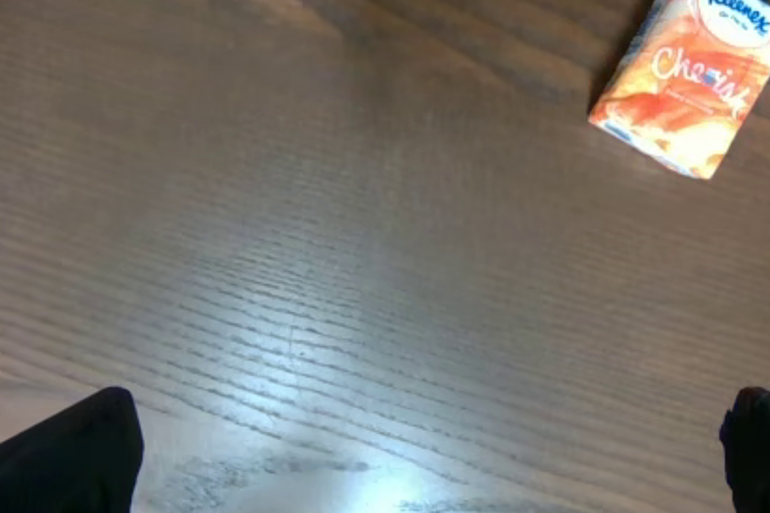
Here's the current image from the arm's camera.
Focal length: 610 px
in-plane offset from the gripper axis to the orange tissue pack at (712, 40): 11.4 cm to the right, 2.6 cm up.
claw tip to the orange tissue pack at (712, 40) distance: 21.0 cm.
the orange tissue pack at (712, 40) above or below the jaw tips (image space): Above.
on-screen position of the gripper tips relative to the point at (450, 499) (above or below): Above.
